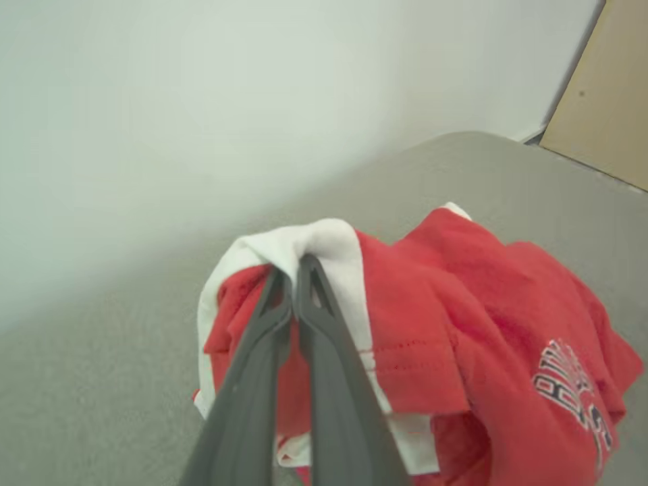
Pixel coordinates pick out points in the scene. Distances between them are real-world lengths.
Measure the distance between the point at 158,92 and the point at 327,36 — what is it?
10.68 inches

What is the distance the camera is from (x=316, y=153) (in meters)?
0.59

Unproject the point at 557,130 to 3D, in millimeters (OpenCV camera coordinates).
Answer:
(784, -379, 1173)

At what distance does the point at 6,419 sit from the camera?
219 mm

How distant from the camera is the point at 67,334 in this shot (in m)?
0.29

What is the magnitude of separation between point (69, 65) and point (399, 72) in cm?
53.9

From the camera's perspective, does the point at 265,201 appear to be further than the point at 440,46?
No

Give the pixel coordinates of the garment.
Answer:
[466, 325]

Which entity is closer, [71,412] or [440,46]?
[71,412]

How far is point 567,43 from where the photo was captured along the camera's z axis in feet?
3.51

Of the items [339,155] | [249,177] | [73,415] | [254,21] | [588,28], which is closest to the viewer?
[73,415]

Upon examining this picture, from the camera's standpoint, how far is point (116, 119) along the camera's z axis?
0.35 m

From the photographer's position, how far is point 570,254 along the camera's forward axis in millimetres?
417

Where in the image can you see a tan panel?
(647, 102)

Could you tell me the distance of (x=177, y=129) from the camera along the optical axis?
40.6 centimetres

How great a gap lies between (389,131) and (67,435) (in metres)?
0.69

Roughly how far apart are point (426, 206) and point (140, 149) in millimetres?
386

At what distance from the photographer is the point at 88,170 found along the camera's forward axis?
0.35m

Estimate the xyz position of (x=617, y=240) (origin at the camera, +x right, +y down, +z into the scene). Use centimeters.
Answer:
(38.4, -0.3, 45.2)
